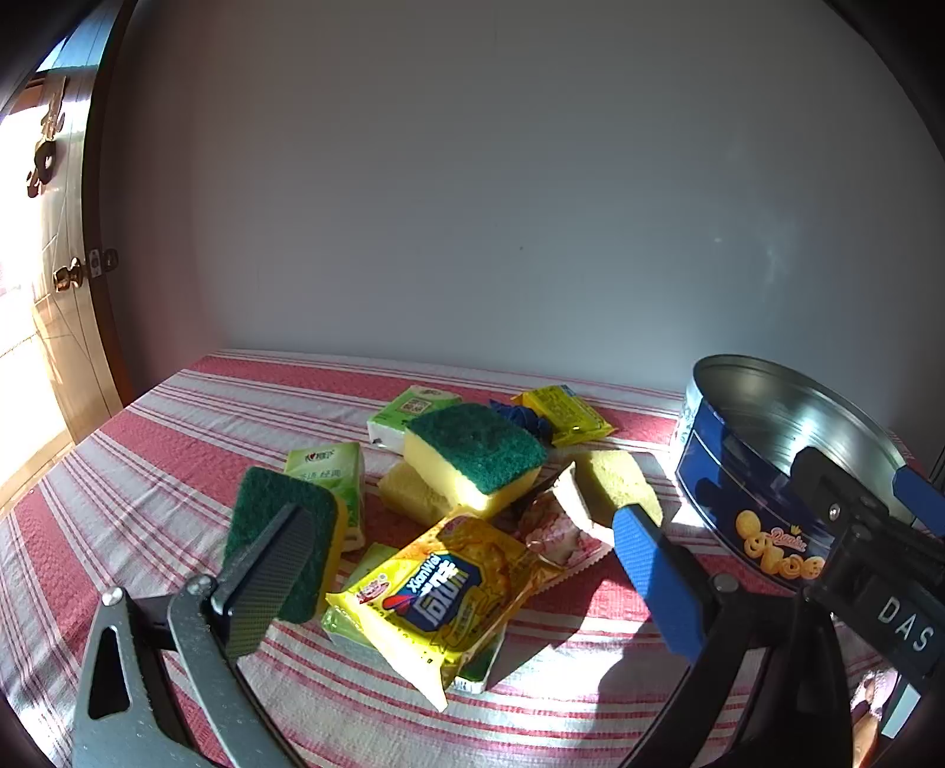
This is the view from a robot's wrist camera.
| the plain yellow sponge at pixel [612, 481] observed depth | 9.2 inches |
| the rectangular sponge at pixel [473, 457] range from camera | 8.1 inches |
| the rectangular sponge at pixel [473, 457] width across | 3.2 inches |
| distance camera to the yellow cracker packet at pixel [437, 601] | 5.2 inches |
